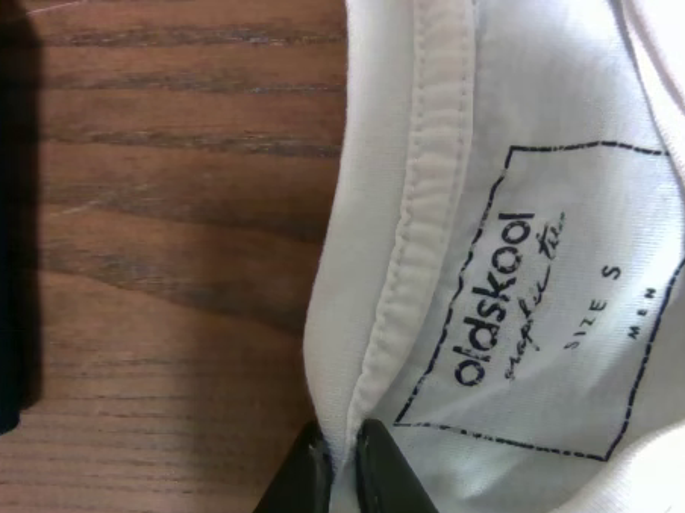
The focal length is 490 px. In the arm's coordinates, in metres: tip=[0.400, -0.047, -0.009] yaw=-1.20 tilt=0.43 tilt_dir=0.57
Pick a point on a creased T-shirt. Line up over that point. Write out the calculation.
Creased T-shirt: pixel (569, 300)
Going straight down, the gripper lands at: (338, 445)
Gap right in the picture: about 0.042 m
Gap up in the picture: about 0.029 m
Picture right, in the arm's axes = (cos(yaw), sin(yaw)) = (cos(-1.20), sin(-1.20)) = (0.362, -0.932)
Picture up, in the arm's axes = (-sin(yaw), cos(yaw)) = (0.932, 0.362)
Move = gap right * picture right + gap up * picture up = 0.042 * (0.362, -0.932) + 0.029 * (0.932, 0.362) = (0.042, -0.029) m
New position = tip + move = (0.400, -0.047) + (0.042, -0.029) = (0.442, -0.076) m
Distance to move = sqrt(0.042^2 + (-0.029)^2) = 0.051 m
Lined up before moving (within 0.02 m)? 0.051 >= 0.02, so no
